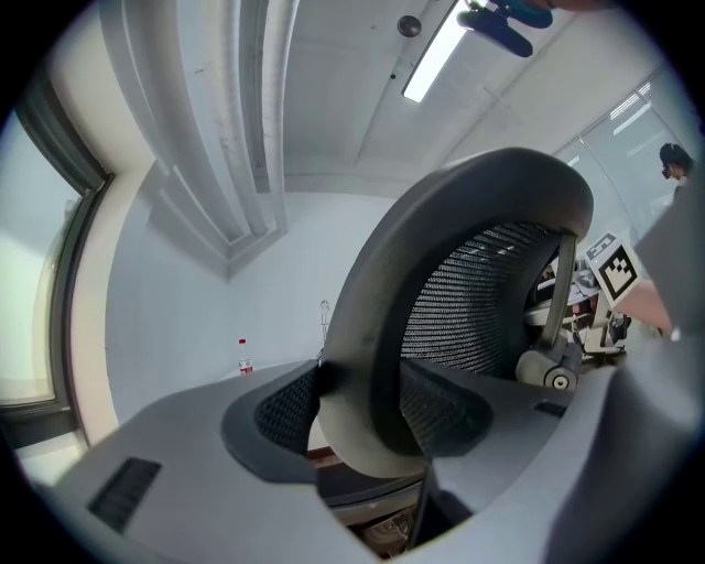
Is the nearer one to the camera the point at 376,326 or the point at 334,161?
the point at 376,326

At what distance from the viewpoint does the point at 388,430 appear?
78 millimetres

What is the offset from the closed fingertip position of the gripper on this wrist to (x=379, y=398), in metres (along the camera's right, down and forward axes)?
(0.006, 0.010, -0.032)

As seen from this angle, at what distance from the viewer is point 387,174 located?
2.256 metres

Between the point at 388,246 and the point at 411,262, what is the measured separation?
0.044 feet

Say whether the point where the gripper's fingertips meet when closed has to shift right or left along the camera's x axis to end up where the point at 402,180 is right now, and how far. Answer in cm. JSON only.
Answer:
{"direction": "right", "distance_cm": 75.2}

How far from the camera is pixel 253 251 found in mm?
1322

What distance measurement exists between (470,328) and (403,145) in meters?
2.883

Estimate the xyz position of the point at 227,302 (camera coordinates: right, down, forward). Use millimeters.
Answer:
(-1006, 177, 1130)

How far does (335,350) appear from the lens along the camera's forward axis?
3.32 inches

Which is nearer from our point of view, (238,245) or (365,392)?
(365,392)

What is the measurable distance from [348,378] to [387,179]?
106.85 inches

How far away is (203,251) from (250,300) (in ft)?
1.657

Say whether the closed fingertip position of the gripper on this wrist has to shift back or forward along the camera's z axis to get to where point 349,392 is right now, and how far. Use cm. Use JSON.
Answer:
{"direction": "back", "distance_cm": 3.1}

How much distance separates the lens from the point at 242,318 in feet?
3.701

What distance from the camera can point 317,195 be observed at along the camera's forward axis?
1.694 metres

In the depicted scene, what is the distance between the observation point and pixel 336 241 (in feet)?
5.078

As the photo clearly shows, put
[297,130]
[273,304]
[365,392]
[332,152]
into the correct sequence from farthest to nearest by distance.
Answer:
[332,152] → [297,130] → [273,304] → [365,392]

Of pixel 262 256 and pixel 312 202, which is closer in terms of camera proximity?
pixel 262 256

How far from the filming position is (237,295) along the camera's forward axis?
1.170 meters

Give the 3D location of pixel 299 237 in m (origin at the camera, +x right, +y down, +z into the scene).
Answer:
(-0.509, -0.396, 1.468)

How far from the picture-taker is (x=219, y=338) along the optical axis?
93.4cm

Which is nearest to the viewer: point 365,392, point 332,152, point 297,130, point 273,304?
point 365,392

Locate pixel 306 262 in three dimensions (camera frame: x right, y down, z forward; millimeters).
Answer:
(-412, -152, 1408)

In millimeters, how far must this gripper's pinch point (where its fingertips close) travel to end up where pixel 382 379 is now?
33

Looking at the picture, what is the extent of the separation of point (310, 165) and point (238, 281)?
1.716 meters

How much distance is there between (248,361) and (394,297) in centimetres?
90.1
